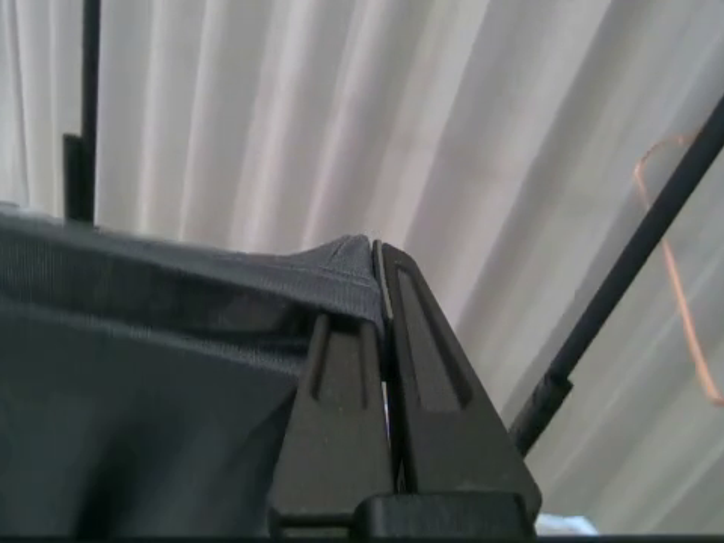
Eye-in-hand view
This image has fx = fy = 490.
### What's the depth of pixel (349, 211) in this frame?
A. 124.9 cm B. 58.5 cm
A. 124.9 cm

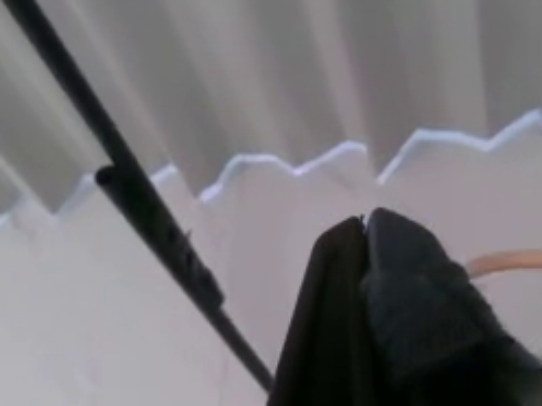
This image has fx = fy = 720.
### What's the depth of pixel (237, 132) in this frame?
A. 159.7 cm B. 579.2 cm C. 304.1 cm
A. 159.7 cm

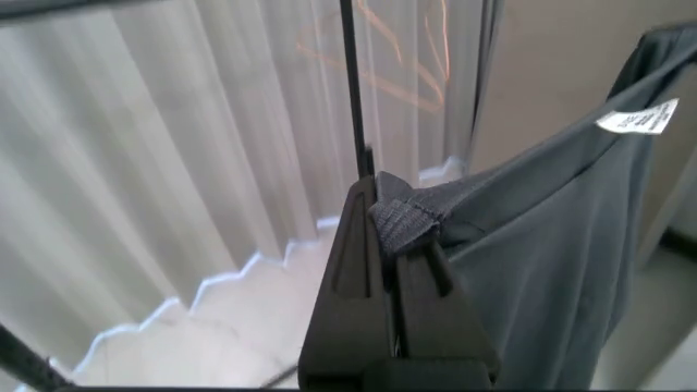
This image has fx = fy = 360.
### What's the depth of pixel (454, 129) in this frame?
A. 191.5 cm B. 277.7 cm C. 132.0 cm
A. 191.5 cm

